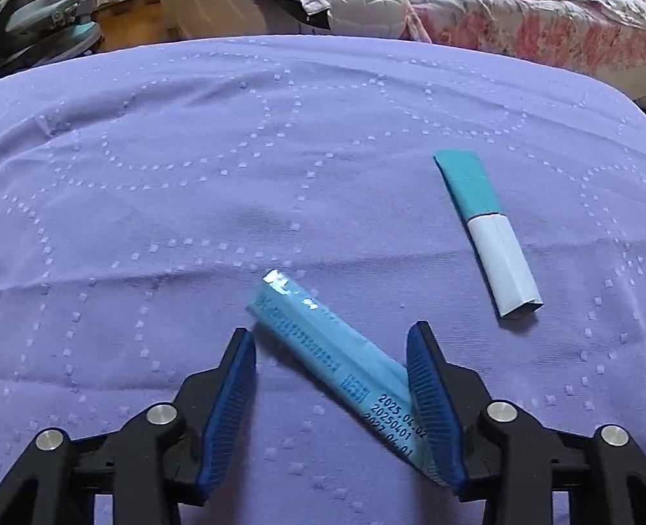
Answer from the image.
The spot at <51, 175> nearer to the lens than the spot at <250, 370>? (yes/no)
No.
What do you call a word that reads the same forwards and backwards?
A word that reads the same both ways is called a palindrome.
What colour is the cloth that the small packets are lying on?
The cloth is light purple.
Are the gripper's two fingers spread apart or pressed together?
Spread apart
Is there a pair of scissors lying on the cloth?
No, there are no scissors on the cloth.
